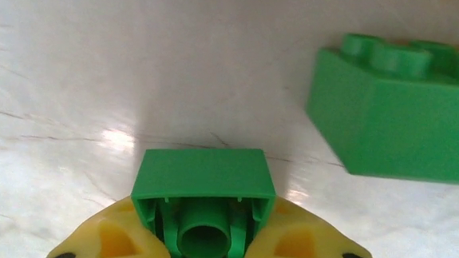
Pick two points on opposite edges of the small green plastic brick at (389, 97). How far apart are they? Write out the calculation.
Actual size ≈ 2.4 cm
Edges: (383, 175), (394, 45)
Size in pixels = √((394 - 383)² + (175 - 45)²) = 130 px
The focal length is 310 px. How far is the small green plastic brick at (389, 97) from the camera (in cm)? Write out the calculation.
Distance = focal length · actual size / size in pixels = 310 · 2.4 / 130 = 5.7 cm
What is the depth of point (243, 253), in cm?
7.3
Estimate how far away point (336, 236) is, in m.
0.067
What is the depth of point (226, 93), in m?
0.087
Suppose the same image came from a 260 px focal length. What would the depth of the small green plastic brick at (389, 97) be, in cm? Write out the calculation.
Distance = focal length · actual size / size in pixels = 260 · 2.4 / 130 = 4.8 cm
